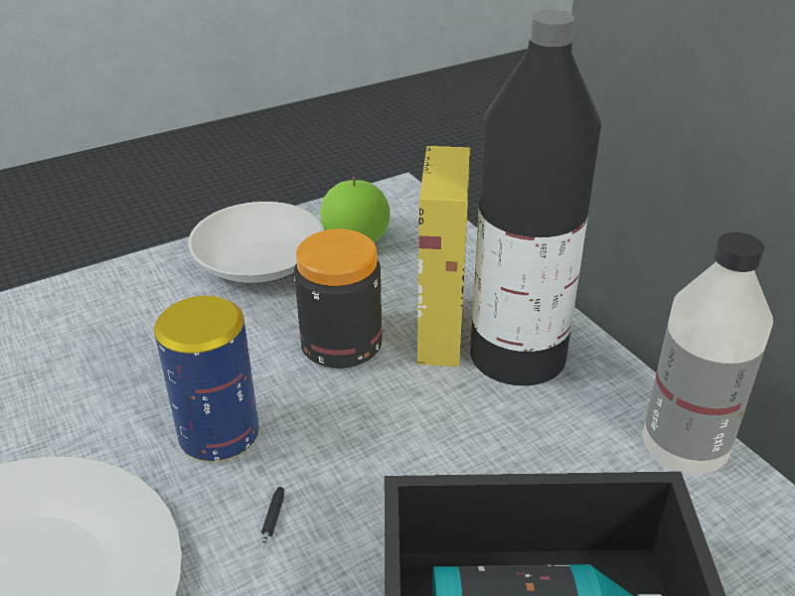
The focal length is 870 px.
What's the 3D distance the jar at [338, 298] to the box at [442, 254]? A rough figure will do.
4 inches
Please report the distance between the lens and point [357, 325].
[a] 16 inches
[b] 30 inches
b
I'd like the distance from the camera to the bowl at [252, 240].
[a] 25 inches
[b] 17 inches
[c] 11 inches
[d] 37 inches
d
